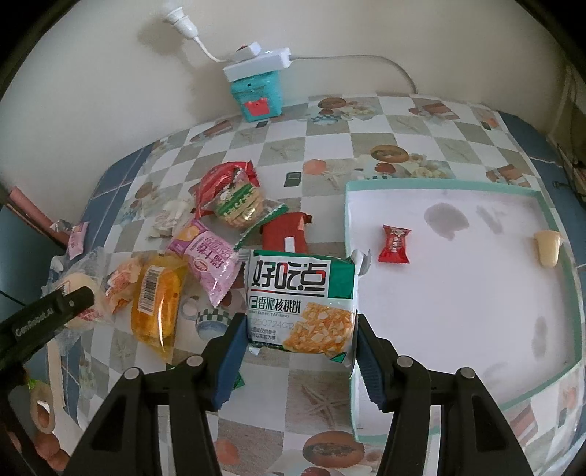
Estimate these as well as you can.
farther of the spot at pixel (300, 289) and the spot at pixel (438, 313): spot at pixel (438, 313)
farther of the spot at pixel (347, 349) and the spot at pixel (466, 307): spot at pixel (466, 307)
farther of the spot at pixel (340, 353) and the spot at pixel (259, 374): spot at pixel (259, 374)
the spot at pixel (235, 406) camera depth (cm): 16.9
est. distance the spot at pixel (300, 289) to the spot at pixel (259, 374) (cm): 11.9
